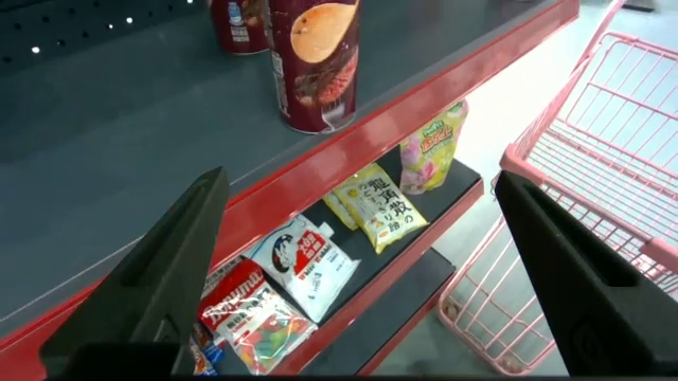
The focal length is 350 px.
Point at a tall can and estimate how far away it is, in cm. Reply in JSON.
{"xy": [314, 25], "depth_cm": 22.0}
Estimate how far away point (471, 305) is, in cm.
108.7
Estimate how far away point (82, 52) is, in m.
0.40
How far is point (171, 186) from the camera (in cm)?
26.3
